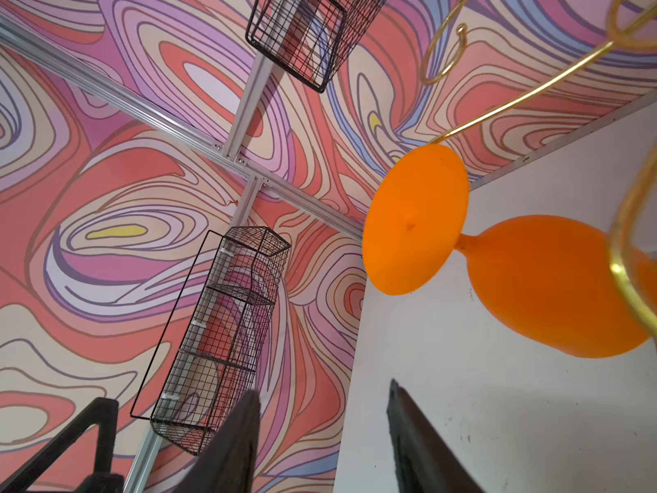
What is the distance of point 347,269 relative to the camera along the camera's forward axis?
0.826m

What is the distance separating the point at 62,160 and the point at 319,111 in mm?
518

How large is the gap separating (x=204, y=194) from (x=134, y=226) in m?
0.162

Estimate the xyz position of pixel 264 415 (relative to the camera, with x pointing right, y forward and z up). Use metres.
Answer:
(-0.144, 0.612, -0.352)

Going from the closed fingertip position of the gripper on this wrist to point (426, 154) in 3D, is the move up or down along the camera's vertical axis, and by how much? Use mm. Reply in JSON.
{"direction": "up", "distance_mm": 96}

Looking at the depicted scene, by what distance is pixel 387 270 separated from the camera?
0.154m

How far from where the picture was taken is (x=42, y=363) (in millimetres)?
449

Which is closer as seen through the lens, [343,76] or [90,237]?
[343,76]

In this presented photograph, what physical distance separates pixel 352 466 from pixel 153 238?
0.608 m

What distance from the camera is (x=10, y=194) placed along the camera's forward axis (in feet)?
1.572

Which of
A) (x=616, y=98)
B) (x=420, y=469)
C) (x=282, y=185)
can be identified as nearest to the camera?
(x=420, y=469)

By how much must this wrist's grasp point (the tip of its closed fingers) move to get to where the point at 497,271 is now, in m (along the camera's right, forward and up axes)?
(0.105, 0.076, 0.036)

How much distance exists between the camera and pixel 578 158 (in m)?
0.425

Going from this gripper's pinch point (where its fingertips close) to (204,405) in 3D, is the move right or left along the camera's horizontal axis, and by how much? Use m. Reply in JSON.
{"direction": "left", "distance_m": 0.246}

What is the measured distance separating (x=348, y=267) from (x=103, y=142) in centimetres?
65.5

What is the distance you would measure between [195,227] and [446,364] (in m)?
0.580

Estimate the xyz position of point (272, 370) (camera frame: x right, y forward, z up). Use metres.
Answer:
(-0.133, 0.645, -0.272)

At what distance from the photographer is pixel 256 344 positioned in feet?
2.087

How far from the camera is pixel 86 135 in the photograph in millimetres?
563

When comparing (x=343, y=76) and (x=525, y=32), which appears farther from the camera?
(x=343, y=76)

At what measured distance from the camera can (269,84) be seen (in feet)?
1.745

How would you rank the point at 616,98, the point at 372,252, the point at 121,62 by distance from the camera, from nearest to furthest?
the point at 372,252
the point at 616,98
the point at 121,62

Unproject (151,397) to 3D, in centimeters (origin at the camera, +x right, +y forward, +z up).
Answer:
(-33.5, 51.2, -26.6)

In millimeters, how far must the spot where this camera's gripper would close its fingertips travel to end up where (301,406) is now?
642

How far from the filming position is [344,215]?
0.829 m

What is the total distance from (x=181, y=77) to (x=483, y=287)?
652 millimetres

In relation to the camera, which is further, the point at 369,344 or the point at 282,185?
the point at 282,185
